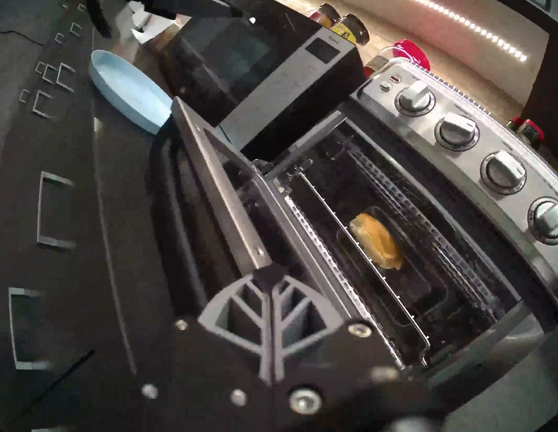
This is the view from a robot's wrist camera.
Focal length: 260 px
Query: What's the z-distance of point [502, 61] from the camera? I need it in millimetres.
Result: Relative to the camera, point [502, 61] sits at a depth of 483 mm.
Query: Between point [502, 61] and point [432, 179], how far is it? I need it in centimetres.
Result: Point [432, 179] and point [502, 61] sit about 51.7 cm from each other.
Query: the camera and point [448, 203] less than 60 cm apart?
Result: yes
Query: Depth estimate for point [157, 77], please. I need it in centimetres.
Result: From the viewpoint of this photo, point [157, 77] is 55.3 cm away.
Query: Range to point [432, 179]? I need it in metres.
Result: From where the picture was taken, point [432, 179] is about 0.290 m away.
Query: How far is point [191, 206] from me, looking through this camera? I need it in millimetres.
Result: Point [191, 206] appears at a camera distance of 197 mm.
